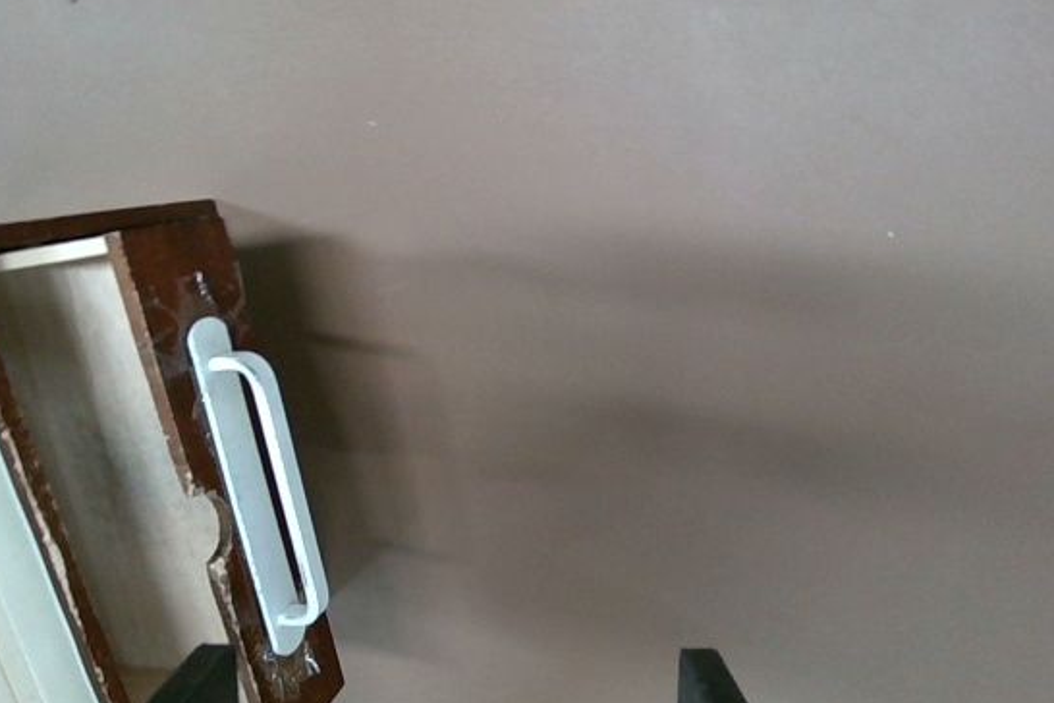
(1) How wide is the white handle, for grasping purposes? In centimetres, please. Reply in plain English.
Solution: I'd say 4.1 cm.
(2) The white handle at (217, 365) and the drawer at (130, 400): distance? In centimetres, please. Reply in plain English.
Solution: My estimate is 12.1 cm.
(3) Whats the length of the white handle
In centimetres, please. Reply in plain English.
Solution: About 19.0 cm.
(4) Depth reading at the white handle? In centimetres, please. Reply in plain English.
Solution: Around 40.9 cm.
